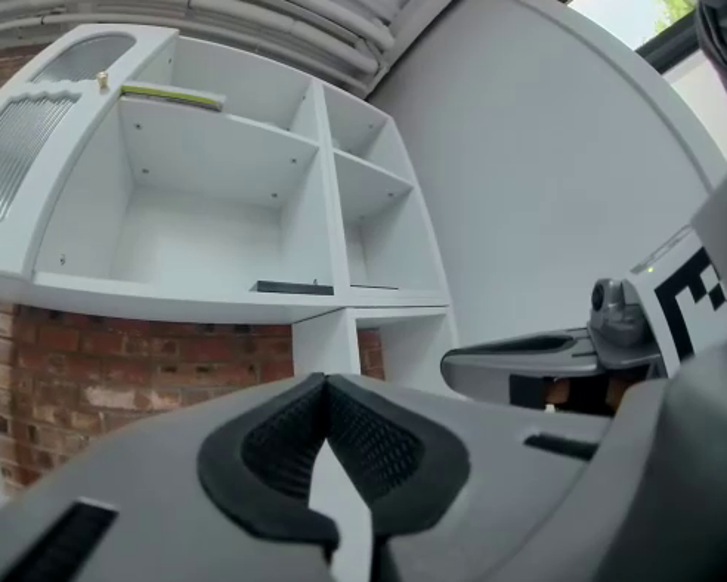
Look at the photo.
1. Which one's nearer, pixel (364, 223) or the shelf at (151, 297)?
The shelf at (151, 297) is closer to the camera.
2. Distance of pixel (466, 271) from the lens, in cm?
Maybe 82.2 cm.
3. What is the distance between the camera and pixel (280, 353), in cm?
Pixel (280, 353) sits about 53.9 cm away.
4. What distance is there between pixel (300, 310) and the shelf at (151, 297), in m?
Around 0.199 m, point to point.
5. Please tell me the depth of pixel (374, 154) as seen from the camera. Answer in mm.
Roughly 685 mm.
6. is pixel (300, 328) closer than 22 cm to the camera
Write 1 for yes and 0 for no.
0
